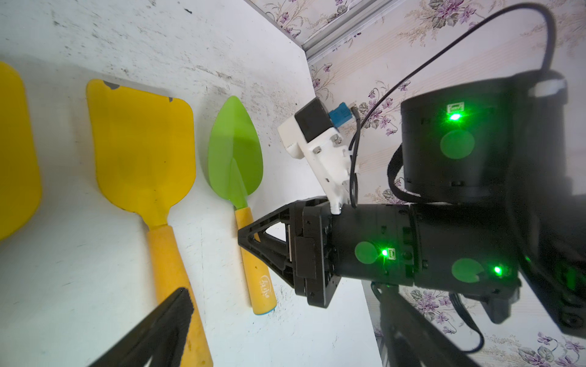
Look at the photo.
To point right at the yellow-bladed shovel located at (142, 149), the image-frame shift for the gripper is up.
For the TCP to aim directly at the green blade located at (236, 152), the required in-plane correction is 6.1 centimetres left and 1.0 centimetres up.
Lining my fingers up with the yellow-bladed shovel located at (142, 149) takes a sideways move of 11.2 centimetres left.
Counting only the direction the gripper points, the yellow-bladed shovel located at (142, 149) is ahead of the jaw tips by 8.8 centimetres.
